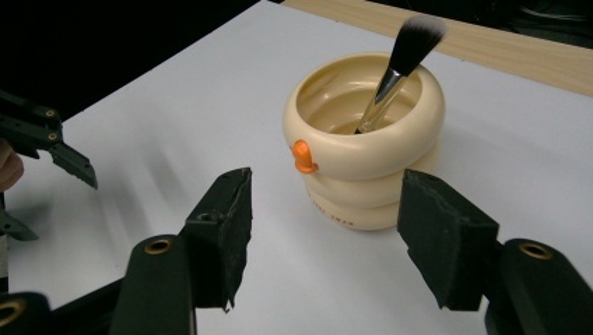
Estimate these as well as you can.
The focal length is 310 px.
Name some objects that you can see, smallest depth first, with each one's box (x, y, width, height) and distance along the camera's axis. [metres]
makeup brush: [355, 14, 91, 120]; 0.171 m
cream ceramic pot: [283, 53, 162, 177]; 0.180 m

